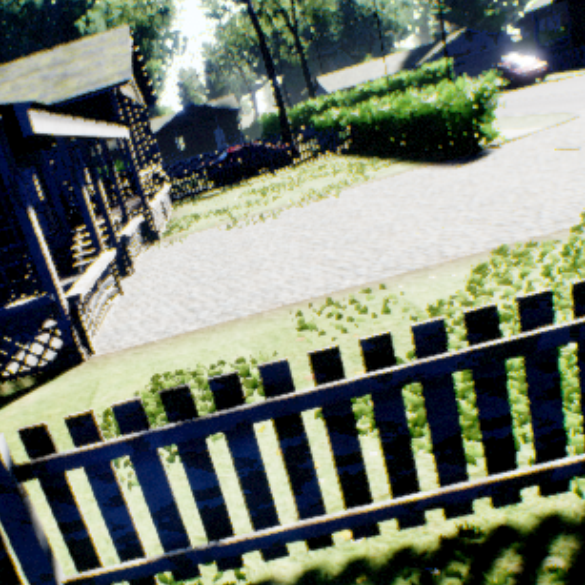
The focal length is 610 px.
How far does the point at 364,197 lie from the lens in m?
16.5

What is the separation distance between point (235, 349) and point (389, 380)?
174 inches

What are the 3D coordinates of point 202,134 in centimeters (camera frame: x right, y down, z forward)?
(-1183, -1953, 7830)

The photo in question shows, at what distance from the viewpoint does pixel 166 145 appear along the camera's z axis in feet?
256

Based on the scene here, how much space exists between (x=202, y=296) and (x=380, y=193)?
24.2 feet

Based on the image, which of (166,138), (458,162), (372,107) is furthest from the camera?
(166,138)

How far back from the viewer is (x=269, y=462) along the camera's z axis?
4783mm

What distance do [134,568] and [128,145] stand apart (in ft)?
51.5

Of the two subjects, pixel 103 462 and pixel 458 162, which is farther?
pixel 458 162

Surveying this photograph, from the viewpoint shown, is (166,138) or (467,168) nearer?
(467,168)

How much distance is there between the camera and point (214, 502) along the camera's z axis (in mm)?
3399

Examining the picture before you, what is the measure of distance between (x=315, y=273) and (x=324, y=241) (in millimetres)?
2406

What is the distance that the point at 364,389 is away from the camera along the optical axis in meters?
3.32

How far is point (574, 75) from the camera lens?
37.7 metres

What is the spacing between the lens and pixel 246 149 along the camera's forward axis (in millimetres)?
32264

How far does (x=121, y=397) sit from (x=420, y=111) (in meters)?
17.4

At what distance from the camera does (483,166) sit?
16.3 meters

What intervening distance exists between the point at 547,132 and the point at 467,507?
17.1 meters

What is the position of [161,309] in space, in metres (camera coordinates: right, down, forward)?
(-2.34, 0.32, 10.42)

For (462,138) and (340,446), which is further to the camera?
(462,138)

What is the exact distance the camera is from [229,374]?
3.23m

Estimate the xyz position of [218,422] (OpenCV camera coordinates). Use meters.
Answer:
(-0.42, 0.71, 3.24)

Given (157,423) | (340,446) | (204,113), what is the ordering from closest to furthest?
(340,446), (157,423), (204,113)
